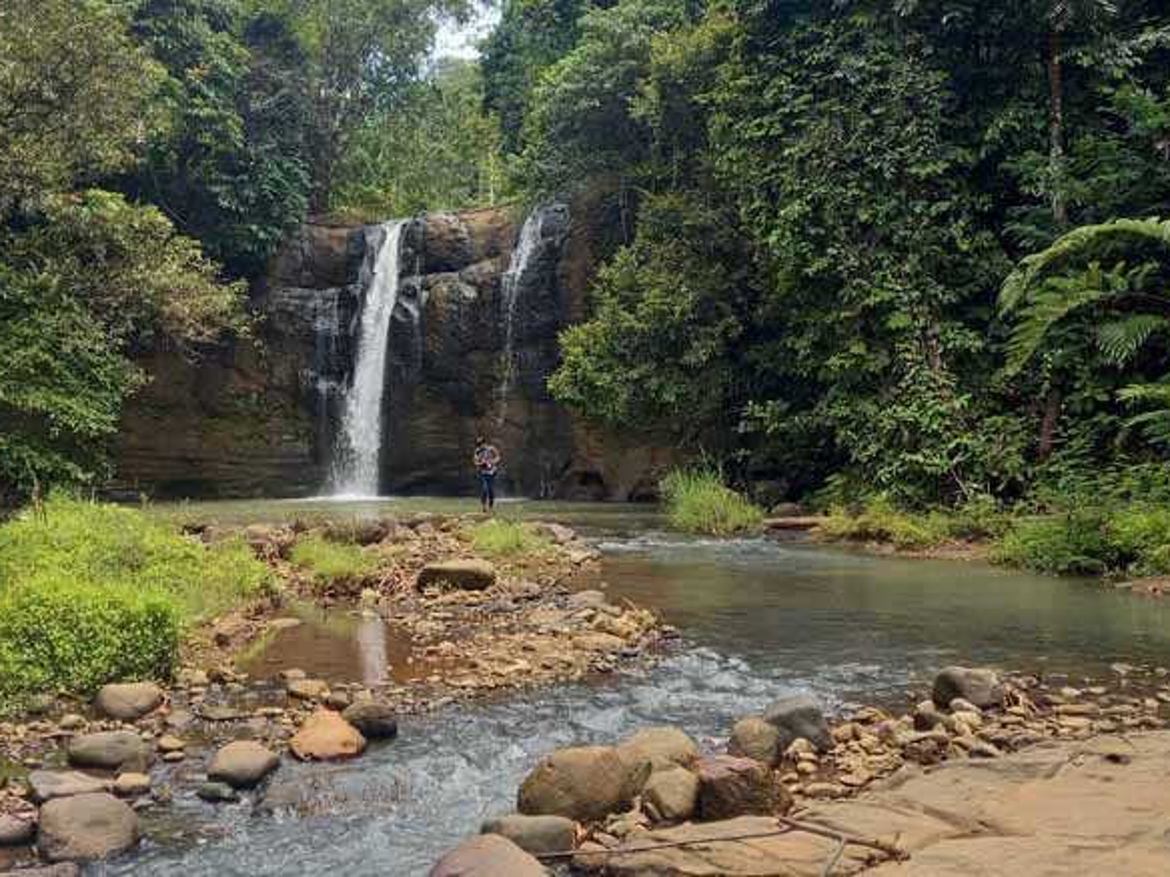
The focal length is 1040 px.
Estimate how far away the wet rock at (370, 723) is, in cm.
566.0
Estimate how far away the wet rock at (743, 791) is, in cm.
434.8
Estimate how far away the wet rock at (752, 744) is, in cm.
514.8
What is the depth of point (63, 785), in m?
4.715
